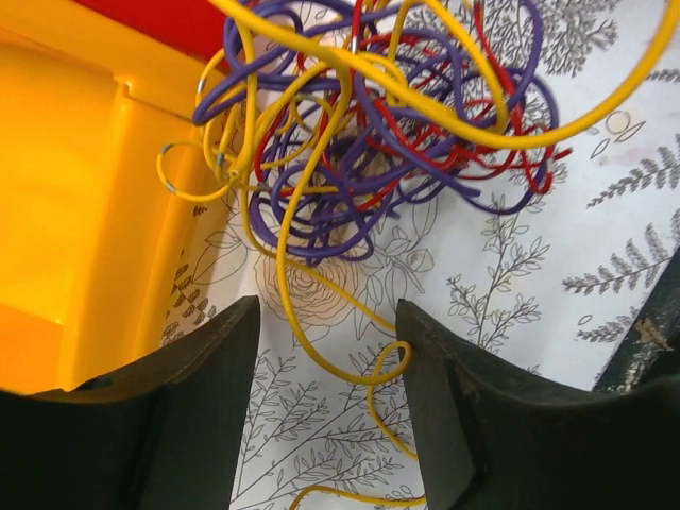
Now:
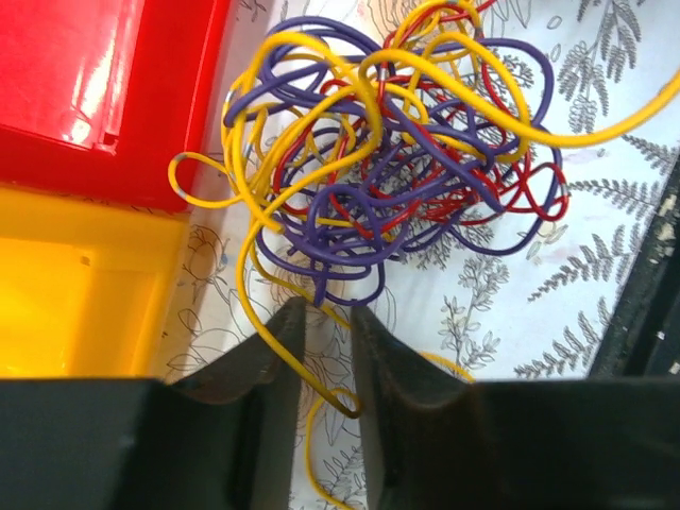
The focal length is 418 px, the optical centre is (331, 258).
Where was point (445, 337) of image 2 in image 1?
[489, 238]
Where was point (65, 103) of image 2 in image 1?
out of view
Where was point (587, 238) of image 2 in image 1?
[668, 139]
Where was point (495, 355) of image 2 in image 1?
[542, 263]
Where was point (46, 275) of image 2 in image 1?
[99, 142]
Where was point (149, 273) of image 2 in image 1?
[185, 118]
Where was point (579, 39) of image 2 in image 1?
out of view
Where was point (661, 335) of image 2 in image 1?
out of view
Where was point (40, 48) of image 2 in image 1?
out of view
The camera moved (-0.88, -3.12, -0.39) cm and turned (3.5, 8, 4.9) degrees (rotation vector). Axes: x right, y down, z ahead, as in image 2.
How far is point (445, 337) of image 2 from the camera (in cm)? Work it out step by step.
In image 1: (489, 238)
Lens distortion: small
With the camera's turn undone = (489, 238) rotated by (-3.5, -8, -4.9) degrees = (424, 253)
Parallax in y = 253 − 337 = -84 px
Pixels from centre = 253 − 258 = -5 px
Depth = (focal length × move down − pixels from centre × move ahead) / parallax = (418 × (-3.12) − (-5) × (-0.39)) / (-84) = (-1304.16 − 1.95) / (-84) = -1306.11 / (-84) = 15.5 cm
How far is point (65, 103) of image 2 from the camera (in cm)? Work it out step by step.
In image 1: out of view, so can't triangulate
Depth ≈ 13.7 cm
